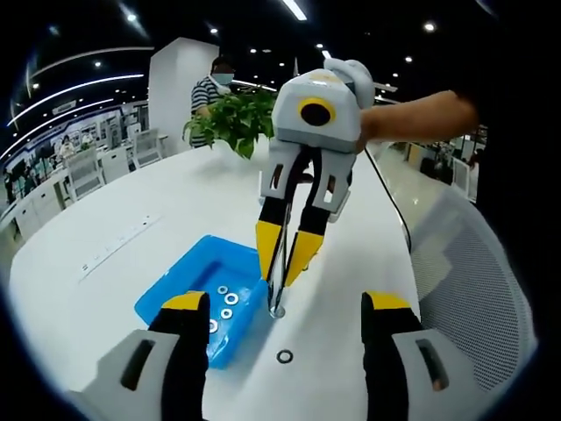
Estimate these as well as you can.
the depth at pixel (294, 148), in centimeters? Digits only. 16.9
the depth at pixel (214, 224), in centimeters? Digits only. 38.7
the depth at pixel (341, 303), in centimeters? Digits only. 23.4
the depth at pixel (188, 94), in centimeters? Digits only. 232.1
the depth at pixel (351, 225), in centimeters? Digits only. 41.2
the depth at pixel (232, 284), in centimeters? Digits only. 25.3
